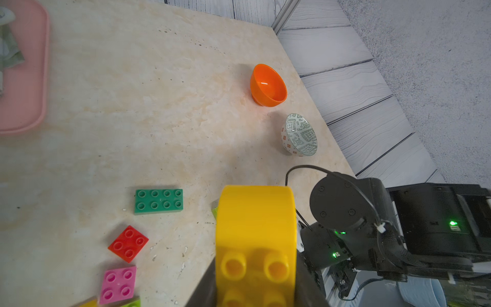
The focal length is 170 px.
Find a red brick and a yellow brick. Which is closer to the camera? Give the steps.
Red brick: pixel (128, 244), depth ≈ 21.7 cm
Yellow brick: pixel (254, 239), depth ≈ 6.8 cm
Compare the depths: 6.8 < 21.7
Closer: yellow brick
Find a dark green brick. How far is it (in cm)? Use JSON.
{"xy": [159, 201], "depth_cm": 24.8}
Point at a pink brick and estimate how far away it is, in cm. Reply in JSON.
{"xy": [118, 284], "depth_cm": 19.9}
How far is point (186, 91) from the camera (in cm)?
35.4
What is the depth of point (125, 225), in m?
0.233
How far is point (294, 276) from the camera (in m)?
0.068
